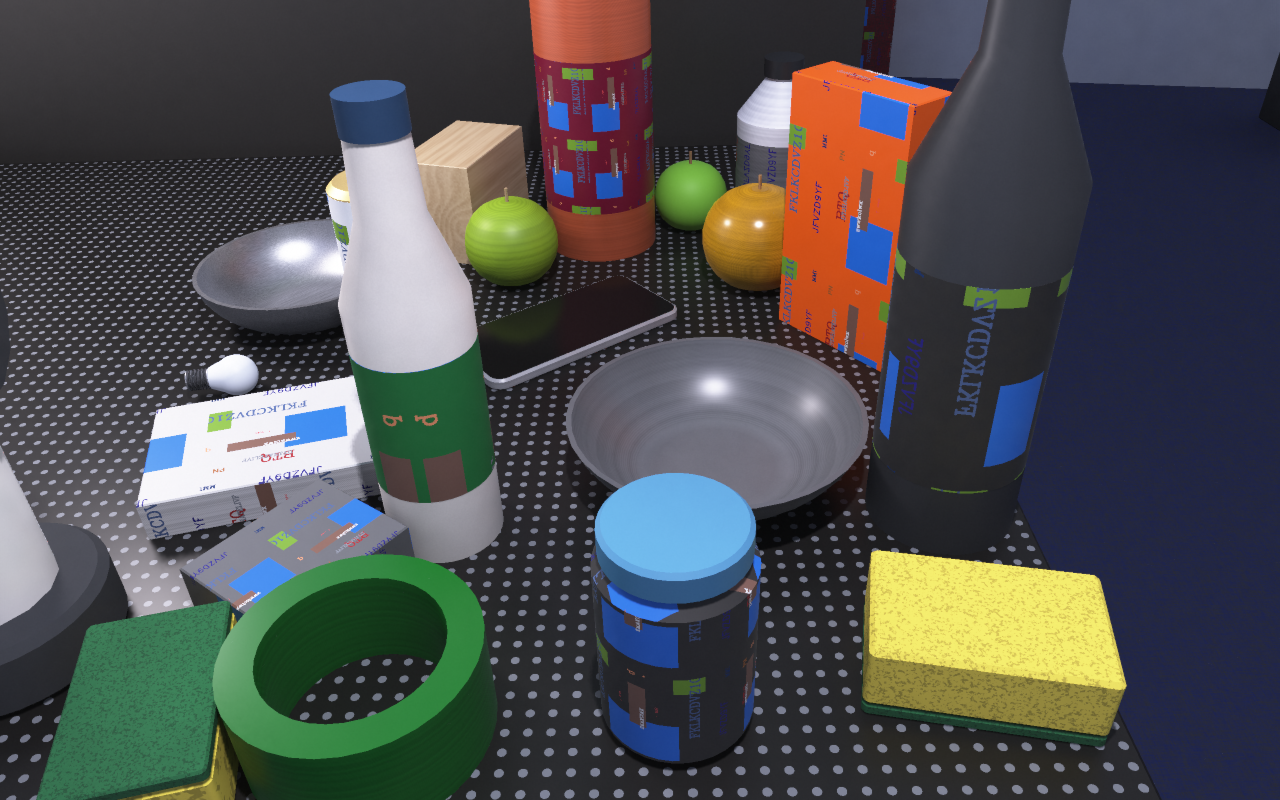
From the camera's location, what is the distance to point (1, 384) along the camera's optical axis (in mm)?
399

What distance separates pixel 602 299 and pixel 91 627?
398mm

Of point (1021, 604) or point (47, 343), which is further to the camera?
point (47, 343)

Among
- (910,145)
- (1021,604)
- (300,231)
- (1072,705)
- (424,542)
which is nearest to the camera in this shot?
(1072,705)

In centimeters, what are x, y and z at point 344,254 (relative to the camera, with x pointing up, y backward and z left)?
(8.7, -59.0, 17.7)

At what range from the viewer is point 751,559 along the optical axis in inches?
14.14

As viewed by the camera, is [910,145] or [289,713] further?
[910,145]

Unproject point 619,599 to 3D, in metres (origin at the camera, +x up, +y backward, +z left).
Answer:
(-0.072, -0.356, 0.007)

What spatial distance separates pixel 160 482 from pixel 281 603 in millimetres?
158

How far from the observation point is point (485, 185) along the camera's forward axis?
772 millimetres

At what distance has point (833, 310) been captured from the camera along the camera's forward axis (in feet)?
2.133

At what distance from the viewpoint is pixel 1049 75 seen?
38.3 centimetres

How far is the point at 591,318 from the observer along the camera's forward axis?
2.268 ft

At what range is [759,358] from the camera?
23.49 inches

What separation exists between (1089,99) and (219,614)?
3.405 meters

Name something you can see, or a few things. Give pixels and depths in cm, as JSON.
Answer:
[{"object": "jar", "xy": [676, 615], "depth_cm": 34.8}, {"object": "bowl", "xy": [276, 279], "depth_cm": 75.4}]

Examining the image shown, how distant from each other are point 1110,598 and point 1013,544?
1.020 m

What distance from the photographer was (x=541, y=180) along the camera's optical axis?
3.061 ft
